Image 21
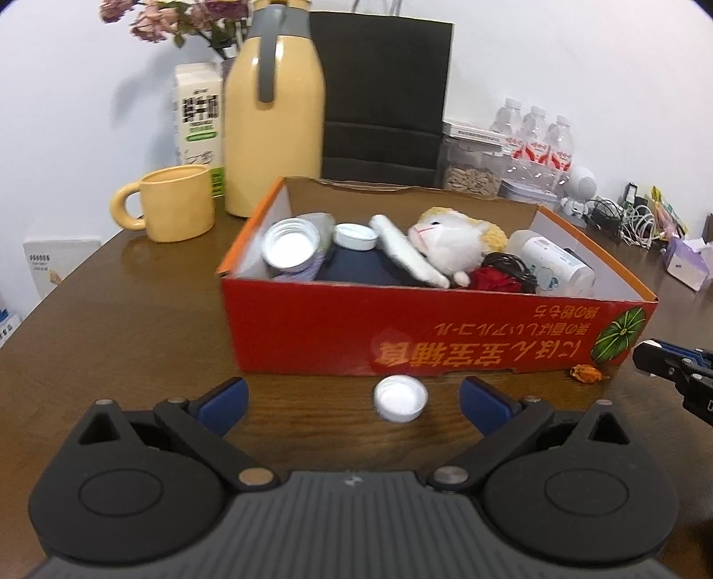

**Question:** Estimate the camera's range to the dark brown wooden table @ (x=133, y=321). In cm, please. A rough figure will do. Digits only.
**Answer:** 23

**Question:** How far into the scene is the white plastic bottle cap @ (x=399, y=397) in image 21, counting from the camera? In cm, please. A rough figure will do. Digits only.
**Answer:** 18

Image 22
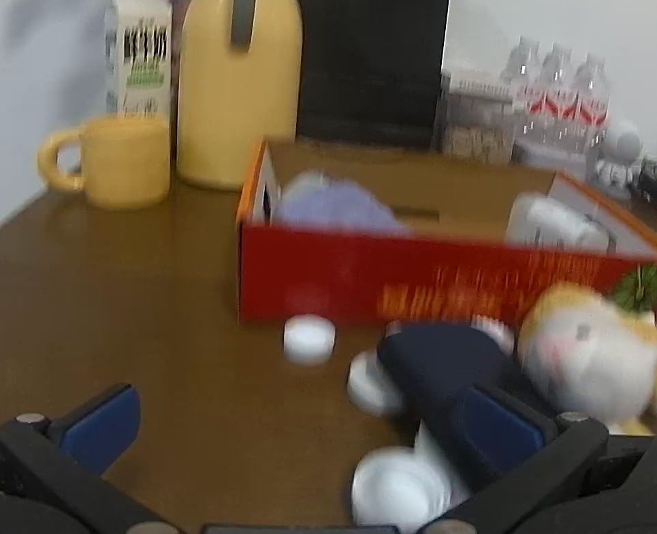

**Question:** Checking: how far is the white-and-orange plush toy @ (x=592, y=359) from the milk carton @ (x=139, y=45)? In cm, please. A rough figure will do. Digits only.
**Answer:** 59

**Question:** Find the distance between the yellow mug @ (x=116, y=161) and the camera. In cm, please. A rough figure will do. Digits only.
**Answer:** 46

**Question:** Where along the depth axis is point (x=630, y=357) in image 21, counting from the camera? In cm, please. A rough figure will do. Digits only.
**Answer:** 24

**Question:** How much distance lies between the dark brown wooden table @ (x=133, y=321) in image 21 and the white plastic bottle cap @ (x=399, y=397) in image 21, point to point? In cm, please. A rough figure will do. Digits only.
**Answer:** 22

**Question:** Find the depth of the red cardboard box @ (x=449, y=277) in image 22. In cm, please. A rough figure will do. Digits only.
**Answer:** 31

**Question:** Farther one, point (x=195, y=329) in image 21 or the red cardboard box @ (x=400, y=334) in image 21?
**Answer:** point (x=195, y=329) in image 21

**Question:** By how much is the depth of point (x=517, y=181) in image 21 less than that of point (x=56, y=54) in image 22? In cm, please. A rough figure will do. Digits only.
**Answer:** 15

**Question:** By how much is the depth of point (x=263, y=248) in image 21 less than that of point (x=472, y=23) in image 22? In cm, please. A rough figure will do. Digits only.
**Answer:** 48

